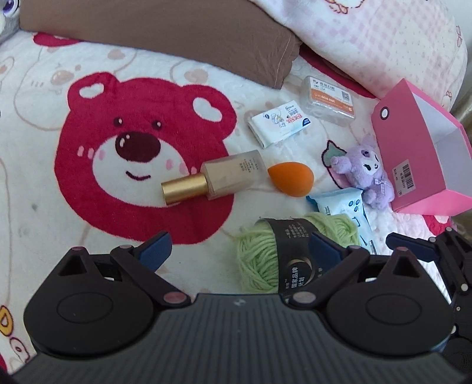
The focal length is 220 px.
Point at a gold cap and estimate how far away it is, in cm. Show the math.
Pixel: (179, 190)
Endpoints: (163, 194), (206, 182)
Span in the image = sqrt((206 - 163)**2 + (194 - 182)**2) = 45 px
Real span ~ 4.4 cm
Distance = focal length * real span / span in the image = 220 * 4.4 / 45 = 21.5 cm
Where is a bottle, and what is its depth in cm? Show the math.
Pixel: (223, 176)
Endpoints: (163, 193), (264, 164)
Span in the image = sqrt((264 - 163)**2 + (193 - 164)**2) = 105 px
Real span ~ 10.9 cm
Distance = focal length * real span / span in the image = 220 * 10.9 / 105 = 22.8 cm
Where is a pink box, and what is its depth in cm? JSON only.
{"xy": [423, 144], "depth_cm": 23.3}
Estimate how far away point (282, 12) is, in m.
0.247
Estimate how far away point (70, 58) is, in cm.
24.5
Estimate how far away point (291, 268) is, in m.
0.159
